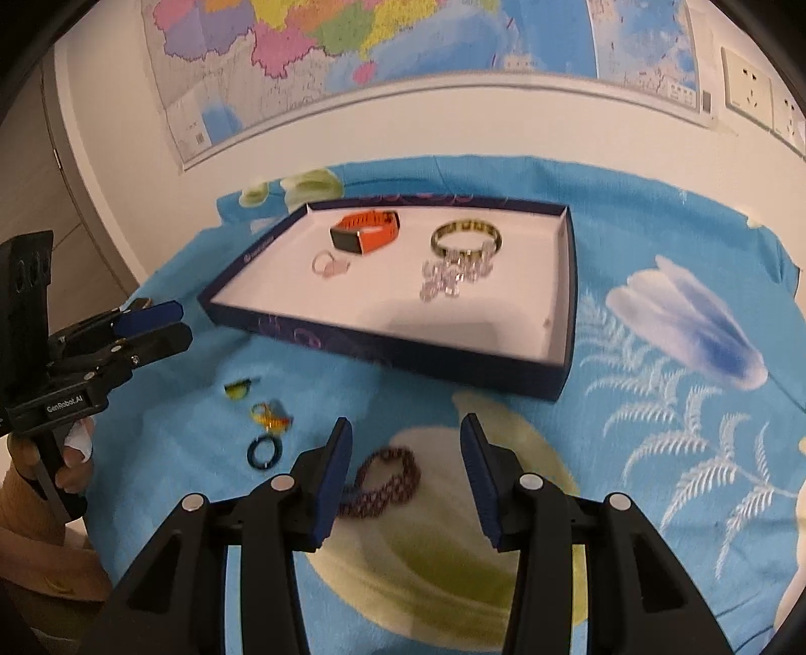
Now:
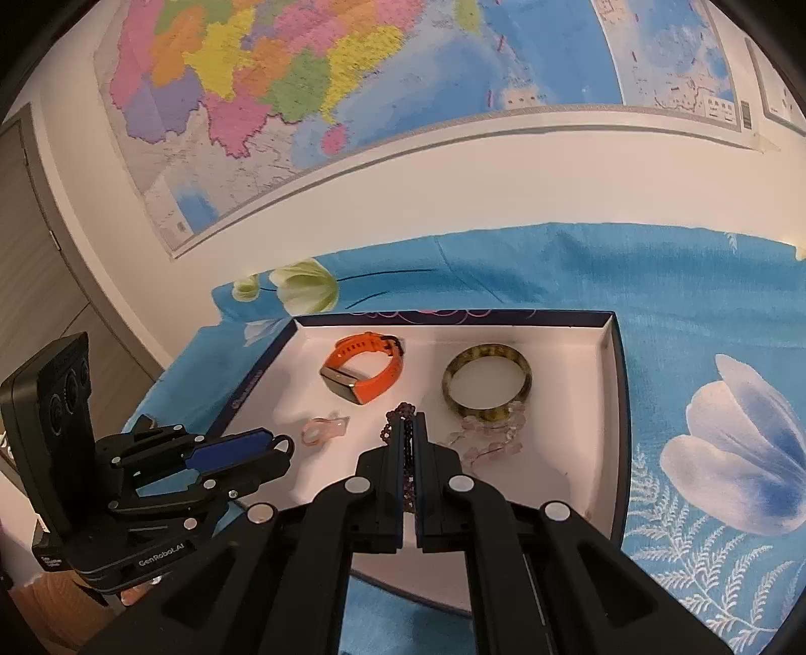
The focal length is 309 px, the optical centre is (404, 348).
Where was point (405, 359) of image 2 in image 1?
[400, 231]
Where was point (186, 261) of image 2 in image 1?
[196, 172]
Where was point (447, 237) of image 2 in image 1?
[443, 157]
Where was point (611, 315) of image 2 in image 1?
[566, 208]
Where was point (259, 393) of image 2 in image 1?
[268, 254]
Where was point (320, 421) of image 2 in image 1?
[325, 265]
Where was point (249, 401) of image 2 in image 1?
[258, 259]
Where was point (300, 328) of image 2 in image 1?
[310, 211]
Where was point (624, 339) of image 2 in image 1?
[576, 230]
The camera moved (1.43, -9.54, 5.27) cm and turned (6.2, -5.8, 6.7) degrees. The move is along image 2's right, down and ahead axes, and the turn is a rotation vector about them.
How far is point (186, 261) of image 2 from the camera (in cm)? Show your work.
Match in image 1: (196, 172)
Lens distortion: too large to triangulate
Depth ≈ 50.8 cm
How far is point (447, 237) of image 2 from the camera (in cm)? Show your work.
Match in image 1: (443, 157)
Lens distortion: too large to triangulate
Depth ≈ 29.7 cm
